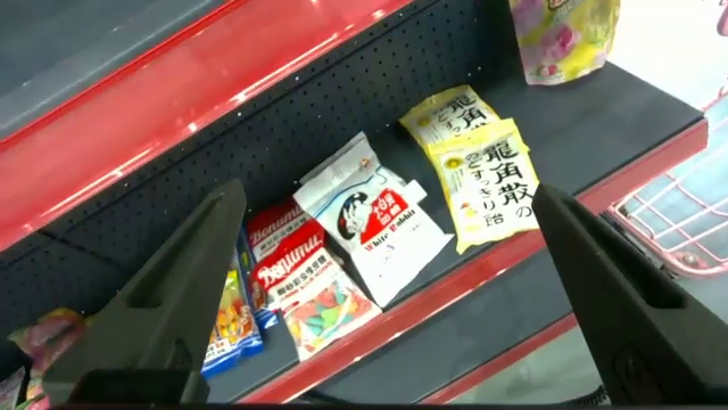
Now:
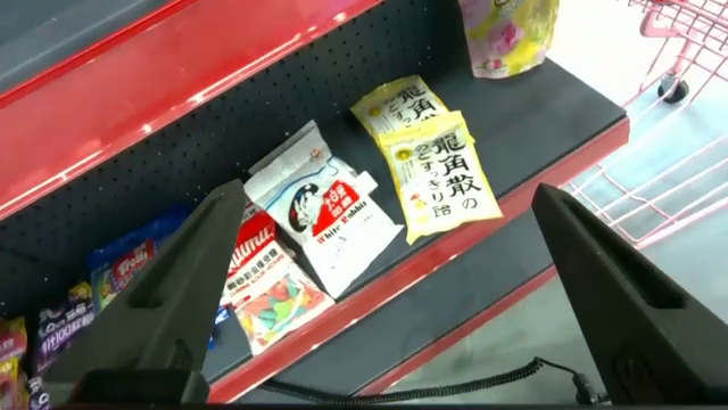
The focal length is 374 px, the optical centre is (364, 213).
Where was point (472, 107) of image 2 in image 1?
[526, 115]
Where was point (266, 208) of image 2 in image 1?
[316, 216]
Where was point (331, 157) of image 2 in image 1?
[380, 167]
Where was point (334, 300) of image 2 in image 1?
[381, 309]
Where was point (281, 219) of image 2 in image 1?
[330, 226]
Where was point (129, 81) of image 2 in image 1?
[193, 74]
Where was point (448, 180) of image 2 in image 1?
[500, 188]
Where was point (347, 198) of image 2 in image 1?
[396, 206]
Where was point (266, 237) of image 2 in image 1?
[315, 244]
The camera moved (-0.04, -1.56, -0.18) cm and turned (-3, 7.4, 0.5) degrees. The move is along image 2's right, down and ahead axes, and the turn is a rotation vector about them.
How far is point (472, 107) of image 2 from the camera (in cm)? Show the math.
Match in image 1: (526, 115)
Lens distortion: small
Without the rotation = (526, 115) rotated by (3, -7.4, -0.5) degrees = (472, 98)
Parallax in y = 98 - 107 = -9 px, too small to triangulate
Depth ~ 61.0 cm
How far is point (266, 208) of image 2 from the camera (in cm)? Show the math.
Match in image 1: (316, 216)
Lens distortion: small
Without the rotation = (316, 216) rotated by (3, -7.4, -0.5) degrees = (266, 197)
Parallax in y = 197 - 208 = -11 px
Pixels from centre = 197 - 213 = -16 px
Depth = (focal length * move down - pixels from centre * move ahead) / parallax = (374 * (-1.56) - (-16) * (-0.18)) / (-11) = (-583.44 - 2.88) / (-11) = -586.32 / (-11) = 53.3 cm
